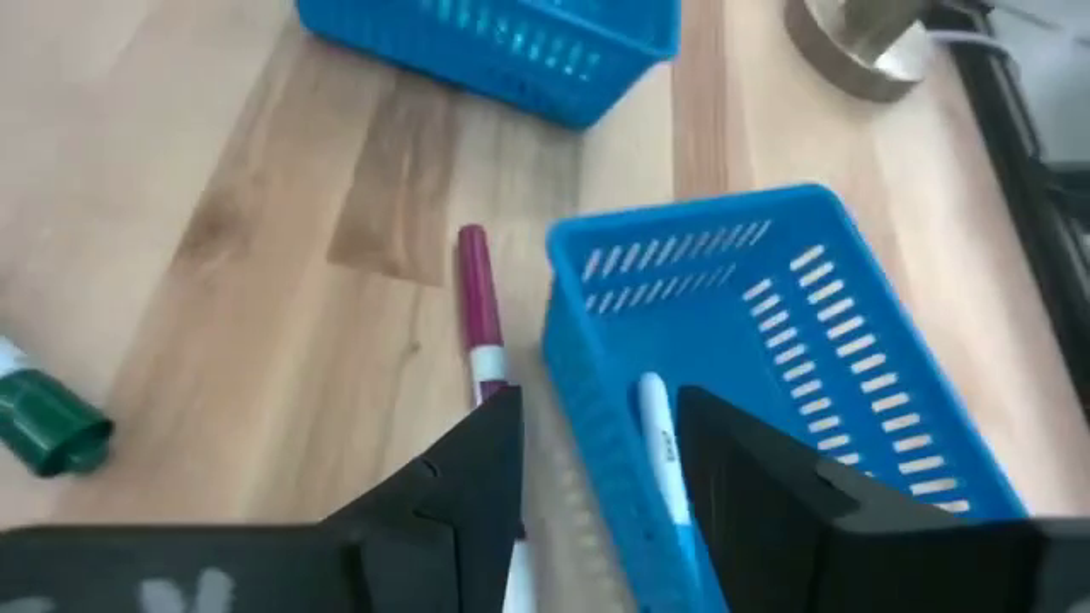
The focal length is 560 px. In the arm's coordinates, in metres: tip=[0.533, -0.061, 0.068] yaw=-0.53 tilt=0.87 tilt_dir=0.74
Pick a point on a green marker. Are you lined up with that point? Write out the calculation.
Green marker: pixel (55, 428)
Where the gripper would land if lowered straight down: (499, 470)
Error right in the picture ≈ -0.112 m
Error up in the picture ≈ -0.001 m
Picture right, in the arm's axes = (cos(yaw), sin(yaw)) = (cos(-0.53), sin(-0.53)) = (0.863, -0.506)
Picture up, in the arm's axes = (-sin(yaw), cos(yaw)) = (0.506, 0.863)
Move = error right * picture right + error up * picture up = -0.112 * (0.863, -0.506) + (-0.001) * (0.506, 0.863) = (-0.097, 0.056) m
Goal = tip + move = (0.533, -0.061) + (-0.097, 0.056) = (0.436, -0.005) m
Distance to move = sqrt((-0.097)^2 + 0.056^2) = 0.112 m
Lined up (within 0.02 m)? 0.112 >= 0.02, so no
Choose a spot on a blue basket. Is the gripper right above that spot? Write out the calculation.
Blue basket: pixel (724, 292)
Where the gripper would land if lowered straight down: (499, 470)
Error right in the picture ≈ 0.092 m
Error up in the picture ≈ 0.077 m
Picture right, in the arm's axes = (cos(yaw), sin(yaw)) = (cos(-0.53), sin(-0.53)) = (0.863, -0.506)
Picture up, in the arm's axes = (-sin(yaw), cos(yaw)) = (0.506, 0.863)
Move = error right * picture right + error up * picture up = 0.092 * (0.863, -0.506) + 0.077 * (0.506, 0.863) = (0.118, 0.020) m
Goal = tip + move = (0.533, -0.061) + (0.118, 0.020) = (0.651, -0.041) m
Distance to move = sqrt(0.118^2 + 0.020^2) = 0.120 m
Lined up (within 0.02 m)? 0.120 >= 0.02, so no
